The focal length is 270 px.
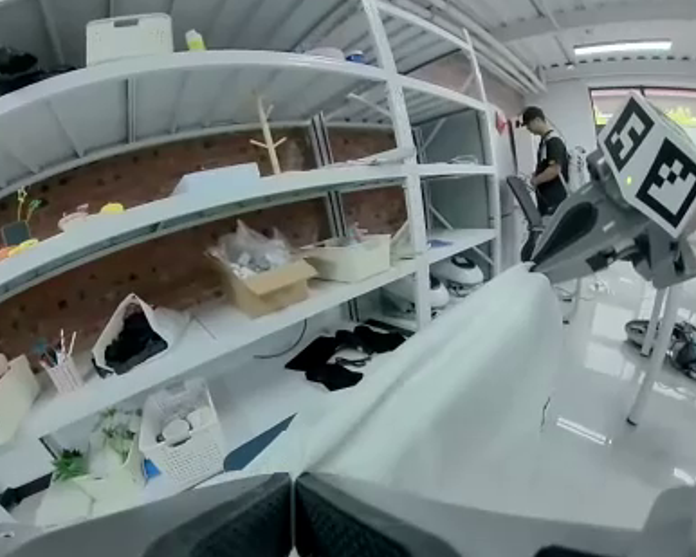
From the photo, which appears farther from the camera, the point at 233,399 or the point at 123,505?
the point at 233,399

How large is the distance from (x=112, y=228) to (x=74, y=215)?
7.57 inches

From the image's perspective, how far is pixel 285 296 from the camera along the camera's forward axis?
896mm

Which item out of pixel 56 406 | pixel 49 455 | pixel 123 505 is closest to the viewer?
pixel 56 406

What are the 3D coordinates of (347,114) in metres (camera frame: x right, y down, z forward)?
(0.023, -0.971, 1.576)

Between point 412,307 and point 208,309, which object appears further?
point 412,307

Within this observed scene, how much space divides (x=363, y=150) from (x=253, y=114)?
875 millimetres

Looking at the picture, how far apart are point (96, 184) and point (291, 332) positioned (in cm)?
127.0

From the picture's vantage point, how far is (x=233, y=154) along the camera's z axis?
132.6 cm

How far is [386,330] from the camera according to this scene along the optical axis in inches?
66.14

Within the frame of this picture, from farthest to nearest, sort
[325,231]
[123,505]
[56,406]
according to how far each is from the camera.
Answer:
[325,231]
[123,505]
[56,406]

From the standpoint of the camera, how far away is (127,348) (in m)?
0.637

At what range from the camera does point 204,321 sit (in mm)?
899

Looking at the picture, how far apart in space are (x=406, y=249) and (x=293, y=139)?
0.916m

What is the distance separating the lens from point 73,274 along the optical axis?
843 mm

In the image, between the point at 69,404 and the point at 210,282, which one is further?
the point at 210,282

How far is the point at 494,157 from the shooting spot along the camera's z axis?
5.905ft

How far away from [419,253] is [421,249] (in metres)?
0.022

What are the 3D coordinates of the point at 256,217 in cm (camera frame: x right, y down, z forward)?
(-47.9, -34.6, 144.0)

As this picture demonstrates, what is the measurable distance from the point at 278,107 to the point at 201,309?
1011mm

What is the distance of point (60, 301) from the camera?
2.623 feet

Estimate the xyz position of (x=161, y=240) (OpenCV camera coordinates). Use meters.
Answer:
(-0.858, -0.217, 1.112)

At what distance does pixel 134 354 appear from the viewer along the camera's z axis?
2.035 ft
